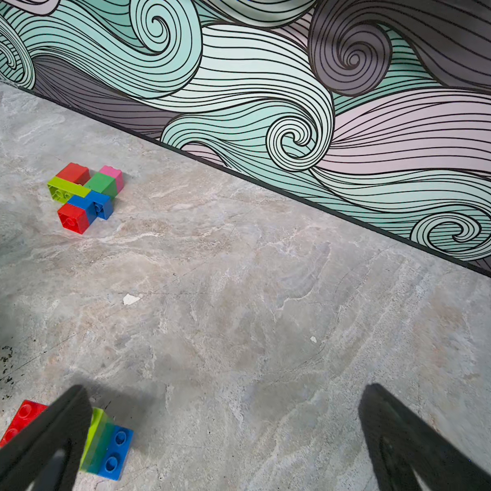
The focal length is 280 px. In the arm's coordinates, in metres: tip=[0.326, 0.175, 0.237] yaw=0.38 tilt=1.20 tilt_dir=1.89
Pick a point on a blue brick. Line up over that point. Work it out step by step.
Blue brick: pixel (103, 201)
Going straight down, the gripper lands at: (179, 468)
Gap right in the picture ≈ -0.150 m
Gap up in the picture ≈ 0.296 m
Picture right, in the arm's axes = (cos(yaw), sin(yaw)) = (cos(0.38), sin(0.38)) = (0.929, 0.371)
Picture up, in the arm's axes = (-sin(yaw), cos(yaw)) = (-0.371, 0.929)
Move = gap right * picture right + gap up * picture up = -0.150 * (0.929, 0.371) + 0.296 * (-0.371, 0.929) = (-0.249, 0.219) m
New position = tip + move = (0.326, 0.175) + (-0.249, 0.219) = (0.077, 0.394) m
Length of the move = sqrt((-0.249)^2 + 0.219^2) = 0.332 m
Lined up before the move (within 0.02 m)? 0.332 >= 0.02, so no
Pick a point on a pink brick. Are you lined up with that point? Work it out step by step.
Pink brick: pixel (109, 171)
Going straight down, the gripper lands at: (179, 468)
Gap right in the picture ≈ -0.159 m
Gap up in the picture ≈ 0.365 m
Picture right, in the arm's axes = (cos(yaw), sin(yaw)) = (cos(0.38), sin(0.38)) = (0.929, 0.371)
Picture up, in the arm's axes = (-sin(yaw), cos(yaw)) = (-0.371, 0.929)
Move = gap right * picture right + gap up * picture up = -0.159 * (0.929, 0.371) + 0.365 * (-0.371, 0.929) = (-0.283, 0.280) m
New position = tip + move = (0.326, 0.175) + (-0.283, 0.280) = (0.043, 0.455) m
Length of the move = sqrt((-0.283)^2 + 0.280^2) = 0.398 m
Lined up (within 0.02 m)? 0.398 >= 0.02, so no
